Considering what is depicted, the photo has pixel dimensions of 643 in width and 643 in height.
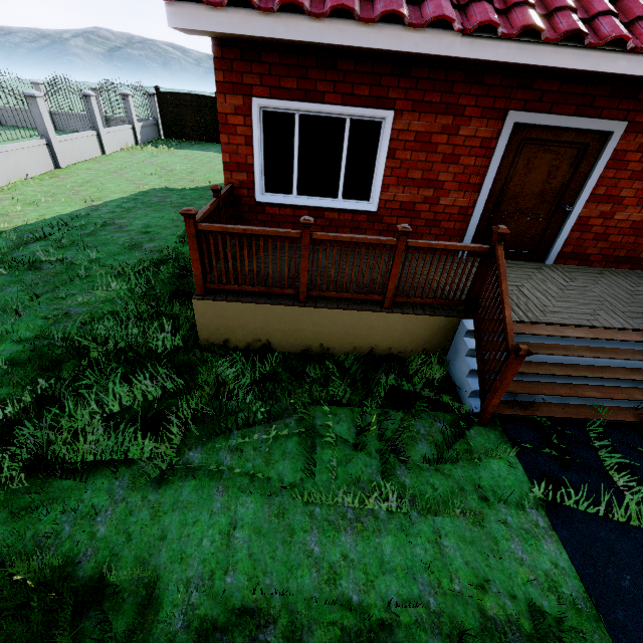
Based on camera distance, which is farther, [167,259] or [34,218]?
[34,218]

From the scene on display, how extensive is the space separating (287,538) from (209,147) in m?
20.3

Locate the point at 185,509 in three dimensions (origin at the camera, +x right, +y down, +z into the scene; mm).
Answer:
(-1181, 1634, 2789)

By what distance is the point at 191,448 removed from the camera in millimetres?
3256

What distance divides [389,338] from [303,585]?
2868 mm

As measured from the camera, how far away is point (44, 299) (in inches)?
202

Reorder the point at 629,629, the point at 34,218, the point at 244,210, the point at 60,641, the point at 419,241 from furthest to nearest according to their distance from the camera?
the point at 34,218
the point at 244,210
the point at 419,241
the point at 629,629
the point at 60,641

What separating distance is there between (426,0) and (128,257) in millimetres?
6325

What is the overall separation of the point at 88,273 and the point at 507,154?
24.2 feet

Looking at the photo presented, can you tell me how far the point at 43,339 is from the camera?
4.39 metres

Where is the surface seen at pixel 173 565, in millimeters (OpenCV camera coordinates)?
(-1138, 1871, 2469)

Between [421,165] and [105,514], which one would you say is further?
[421,165]

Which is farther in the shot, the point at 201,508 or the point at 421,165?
the point at 421,165

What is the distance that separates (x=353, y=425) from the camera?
3.60 meters

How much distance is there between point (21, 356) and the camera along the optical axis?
4102 millimetres

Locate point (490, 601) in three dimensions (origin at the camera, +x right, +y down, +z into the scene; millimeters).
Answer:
(1281, 2118, 2434)

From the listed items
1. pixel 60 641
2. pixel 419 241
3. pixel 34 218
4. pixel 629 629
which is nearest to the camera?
pixel 60 641

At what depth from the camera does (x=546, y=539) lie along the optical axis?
2.81 meters

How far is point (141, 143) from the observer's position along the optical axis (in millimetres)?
17047

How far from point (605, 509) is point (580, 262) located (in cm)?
455

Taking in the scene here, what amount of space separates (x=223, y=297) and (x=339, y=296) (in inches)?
58.4

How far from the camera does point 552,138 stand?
189 inches

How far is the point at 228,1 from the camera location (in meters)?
3.74
